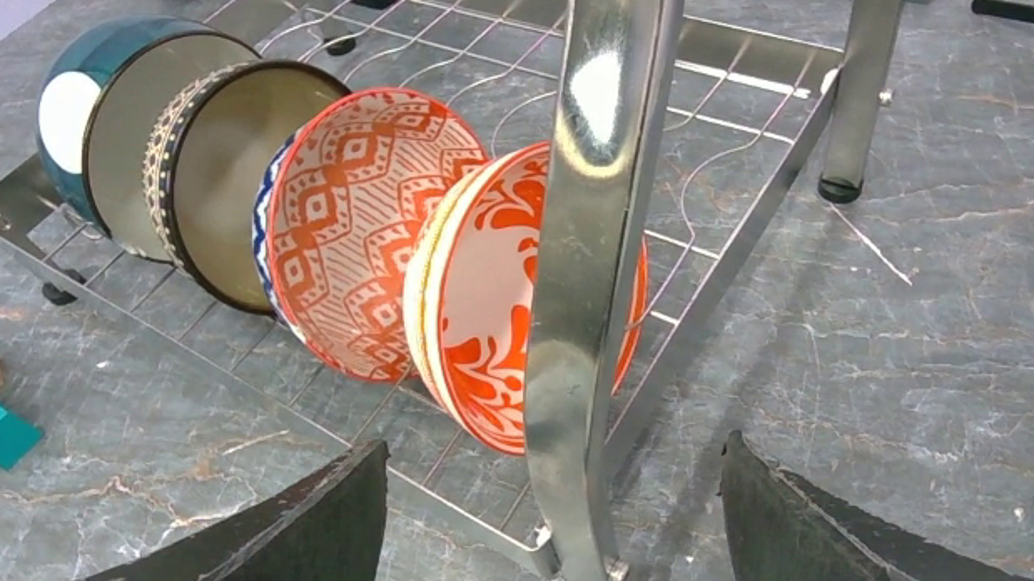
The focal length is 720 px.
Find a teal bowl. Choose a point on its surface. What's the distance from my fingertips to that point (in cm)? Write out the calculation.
Where the fingertips would meet: at (553, 454), depth ≈ 15.0 cm
Teal bowl: at (134, 60), depth ≈ 29.5 cm
Forward = object depth − fingertip depth = 29.5 − 15.0 = 14.5 cm
Right of the fingertips ≈ -17.4 cm
Down from the fingertips ≈ -14.5 cm
Straight-line distance = √(forward² + right² + down²) = √(14.5² + (-17.4)² + (-14.5)²) = 26.9 cm
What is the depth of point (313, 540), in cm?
10.2
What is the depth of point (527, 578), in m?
0.302
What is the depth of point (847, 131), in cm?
35.2
